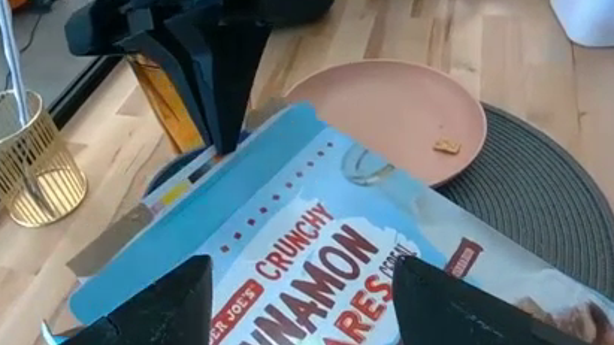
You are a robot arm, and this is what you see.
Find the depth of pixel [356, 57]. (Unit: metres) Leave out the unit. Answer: 0.598
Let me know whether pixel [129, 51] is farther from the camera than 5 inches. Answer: yep
